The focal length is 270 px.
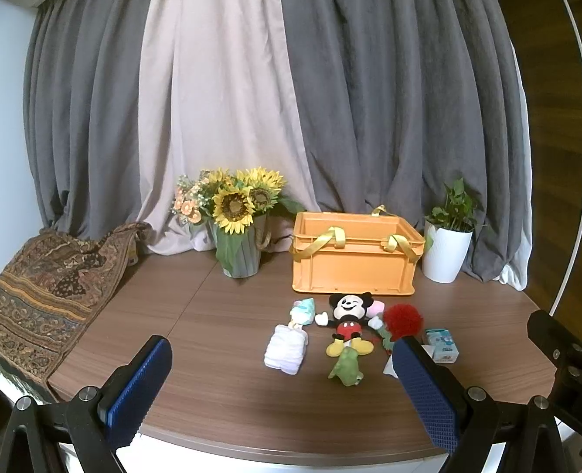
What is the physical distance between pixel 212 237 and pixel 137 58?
61.1 centimetres

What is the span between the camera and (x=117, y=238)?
2.176 ft

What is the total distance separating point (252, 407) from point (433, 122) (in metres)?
0.804

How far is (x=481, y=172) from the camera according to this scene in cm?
59.2

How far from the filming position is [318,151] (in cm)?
73.0

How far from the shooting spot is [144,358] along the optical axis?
0.078m

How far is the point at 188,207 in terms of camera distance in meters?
0.527

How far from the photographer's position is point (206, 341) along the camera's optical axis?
44.1 centimetres

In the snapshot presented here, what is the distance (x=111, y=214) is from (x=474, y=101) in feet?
3.746

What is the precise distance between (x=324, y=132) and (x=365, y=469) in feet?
2.372

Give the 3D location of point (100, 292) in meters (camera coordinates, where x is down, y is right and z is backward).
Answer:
(0.132, -0.486, -0.550)

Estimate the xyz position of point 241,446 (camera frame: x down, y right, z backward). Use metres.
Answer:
(0.260, -0.061, -0.256)

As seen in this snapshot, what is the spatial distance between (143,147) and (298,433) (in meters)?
0.788

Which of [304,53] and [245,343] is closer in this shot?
[245,343]

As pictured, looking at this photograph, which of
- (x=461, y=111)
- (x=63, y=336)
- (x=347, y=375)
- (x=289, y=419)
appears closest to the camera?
(x=289, y=419)

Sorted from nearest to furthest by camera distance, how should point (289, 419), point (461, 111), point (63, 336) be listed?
point (289, 419) < point (63, 336) < point (461, 111)

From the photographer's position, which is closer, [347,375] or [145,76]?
[347,375]

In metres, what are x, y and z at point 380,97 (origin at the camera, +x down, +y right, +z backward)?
(-0.378, 0.241, -0.631)

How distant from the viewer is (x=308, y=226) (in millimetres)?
708

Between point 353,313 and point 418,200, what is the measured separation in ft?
1.399

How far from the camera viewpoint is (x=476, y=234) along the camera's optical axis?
0.677 metres

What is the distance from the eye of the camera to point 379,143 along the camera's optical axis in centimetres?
68.1

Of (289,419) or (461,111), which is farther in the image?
(461,111)
